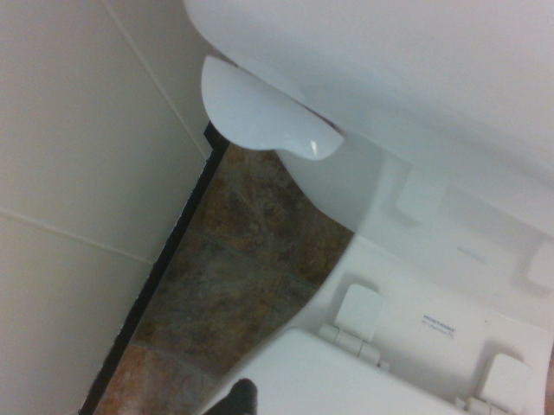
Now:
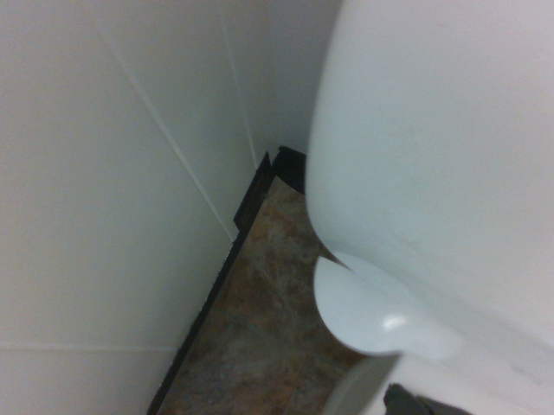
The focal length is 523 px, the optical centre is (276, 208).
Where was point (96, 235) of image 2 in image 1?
[44, 112]
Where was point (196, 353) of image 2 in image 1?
[175, 272]
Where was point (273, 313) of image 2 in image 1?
[249, 235]
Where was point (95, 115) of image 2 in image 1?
out of view
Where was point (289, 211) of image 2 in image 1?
hidden
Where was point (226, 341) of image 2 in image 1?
[204, 262]
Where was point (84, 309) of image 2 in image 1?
[39, 189]
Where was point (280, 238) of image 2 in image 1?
[257, 163]
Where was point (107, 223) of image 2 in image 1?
[56, 101]
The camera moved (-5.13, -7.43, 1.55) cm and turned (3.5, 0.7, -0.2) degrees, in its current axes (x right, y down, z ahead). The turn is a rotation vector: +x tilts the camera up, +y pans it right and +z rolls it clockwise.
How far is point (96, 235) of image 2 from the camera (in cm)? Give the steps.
Same point in image 1: (44, 112)
Lens distortion: small
Corrected for the turn = (44, 112) rotated by (-3.5, -0.7, 0.2) degrees = (39, 143)
Parallax in y = 143 − 235 = -92 px
Pixels from centre = 143 − 208 = -65 px
Depth = (focal length × move down − pixels from centre × move ahead) ÷ parallax = (523 × (-7.43) − (-65) × 1.55) ÷ (-92) = (-3885.89 − (-100.75)) ÷ (-92) = -3785.14 ÷ (-92) = 41.1 cm
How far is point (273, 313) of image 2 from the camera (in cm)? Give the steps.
Same point in image 1: (249, 235)
Lens distortion: small
Corrected for the turn = (249, 235) rotated by (-3.5, -0.7, 0.2) degrees = (242, 267)
Parallax in y = 267 − 313 = -46 px
Pixels from centre = 267 − 208 = 59 px
Depth = (focal length × move down − pixels from centre × move ahead) ÷ parallax = (523 × (-7.43) − 59 × 1.55) ÷ (-46) = (-3885.89 − 91.45) ÷ (-46) = -3977.34 ÷ (-46) = 86.5 cm
